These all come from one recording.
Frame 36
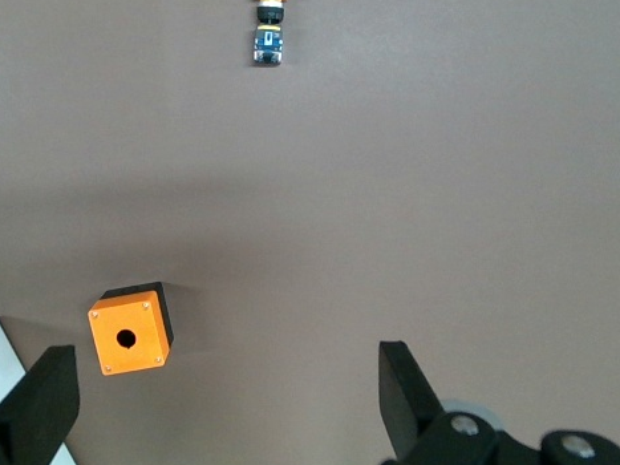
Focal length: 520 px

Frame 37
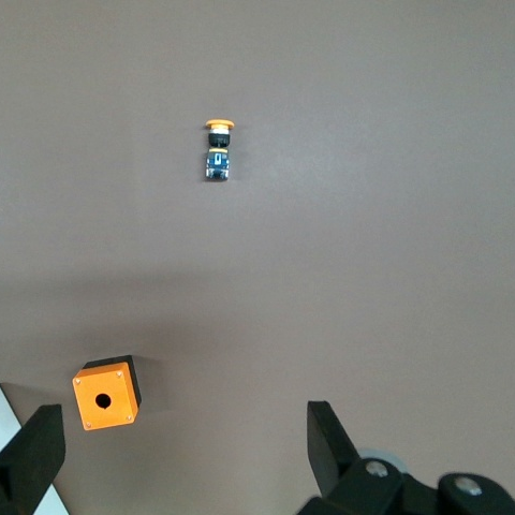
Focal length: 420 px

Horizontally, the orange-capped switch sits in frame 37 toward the left.
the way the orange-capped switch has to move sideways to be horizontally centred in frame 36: right.
